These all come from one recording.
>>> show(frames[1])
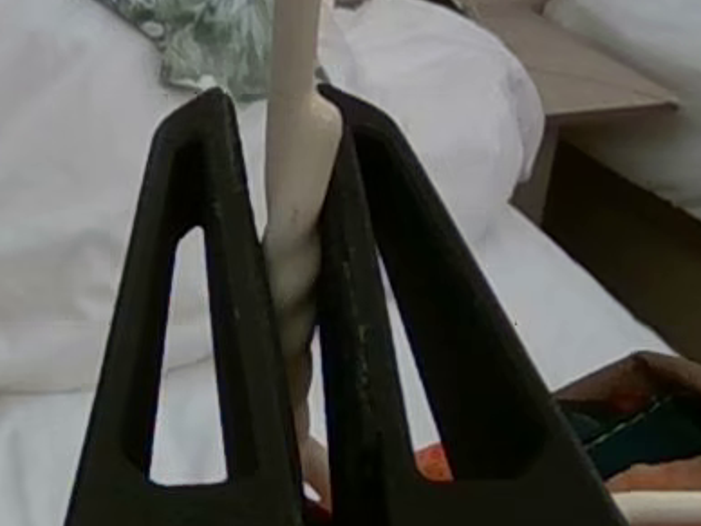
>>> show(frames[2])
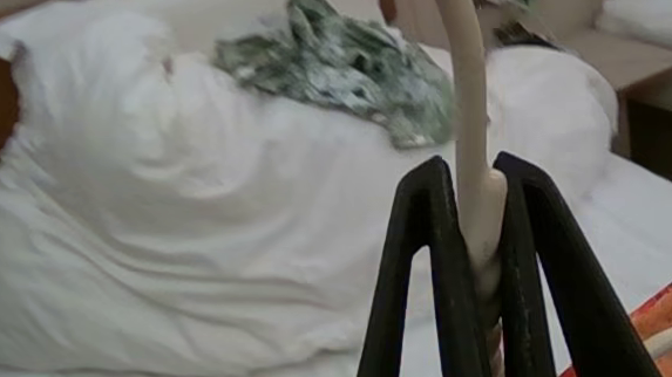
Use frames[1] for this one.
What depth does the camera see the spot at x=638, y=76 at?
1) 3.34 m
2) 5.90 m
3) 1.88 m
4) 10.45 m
3
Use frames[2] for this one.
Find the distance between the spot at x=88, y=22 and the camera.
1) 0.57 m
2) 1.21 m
2
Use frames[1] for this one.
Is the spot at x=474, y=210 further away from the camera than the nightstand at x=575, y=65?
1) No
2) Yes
1
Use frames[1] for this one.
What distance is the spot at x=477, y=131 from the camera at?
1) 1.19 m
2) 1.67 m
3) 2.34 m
1
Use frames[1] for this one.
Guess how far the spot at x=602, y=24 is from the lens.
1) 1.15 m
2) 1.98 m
2
